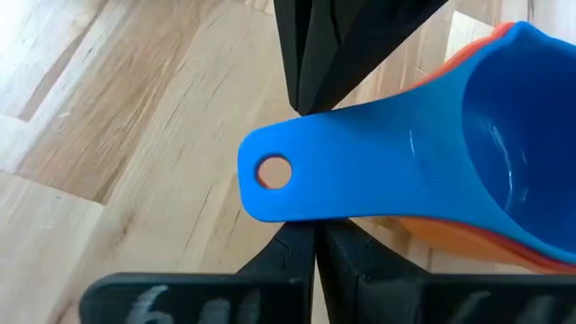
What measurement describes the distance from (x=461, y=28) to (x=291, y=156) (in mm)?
163

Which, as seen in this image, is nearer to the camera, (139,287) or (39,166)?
(139,287)

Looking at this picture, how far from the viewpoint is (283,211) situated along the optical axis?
80 mm

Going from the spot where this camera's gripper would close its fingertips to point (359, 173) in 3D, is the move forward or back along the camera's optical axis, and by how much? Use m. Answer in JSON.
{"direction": "back", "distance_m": 0.031}

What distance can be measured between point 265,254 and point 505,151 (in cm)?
10.6

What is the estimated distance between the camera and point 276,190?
0.082 meters

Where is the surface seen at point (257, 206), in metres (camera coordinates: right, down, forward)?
(-0.009, 0.012, 0.082)

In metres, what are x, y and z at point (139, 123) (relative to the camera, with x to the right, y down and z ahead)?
(-0.066, -0.018, 0.128)

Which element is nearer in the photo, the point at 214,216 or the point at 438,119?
the point at 438,119

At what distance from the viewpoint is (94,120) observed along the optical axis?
0.410 ft

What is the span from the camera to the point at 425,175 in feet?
0.251

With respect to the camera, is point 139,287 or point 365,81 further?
point 365,81

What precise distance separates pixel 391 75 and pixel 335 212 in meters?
0.111

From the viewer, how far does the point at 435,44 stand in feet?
0.557

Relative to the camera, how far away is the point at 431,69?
0.540 ft

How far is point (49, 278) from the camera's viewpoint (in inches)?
4.25

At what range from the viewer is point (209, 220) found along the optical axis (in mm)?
123

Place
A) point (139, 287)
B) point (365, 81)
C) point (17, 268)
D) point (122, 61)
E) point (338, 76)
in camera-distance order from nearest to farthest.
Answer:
point (139, 287), point (338, 76), point (17, 268), point (122, 61), point (365, 81)

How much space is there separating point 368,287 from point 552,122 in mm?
105

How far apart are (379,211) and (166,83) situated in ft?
0.366

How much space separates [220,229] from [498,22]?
21.0 centimetres

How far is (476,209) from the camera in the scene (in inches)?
3.01

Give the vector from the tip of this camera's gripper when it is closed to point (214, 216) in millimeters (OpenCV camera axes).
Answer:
(-42, 3, 15)

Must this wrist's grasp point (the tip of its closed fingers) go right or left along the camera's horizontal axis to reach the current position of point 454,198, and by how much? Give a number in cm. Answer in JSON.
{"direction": "right", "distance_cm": 3.3}

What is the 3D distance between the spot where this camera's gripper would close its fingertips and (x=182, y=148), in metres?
0.066

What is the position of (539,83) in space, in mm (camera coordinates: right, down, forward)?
(90, -29, 104)

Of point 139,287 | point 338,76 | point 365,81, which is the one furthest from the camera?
point 365,81
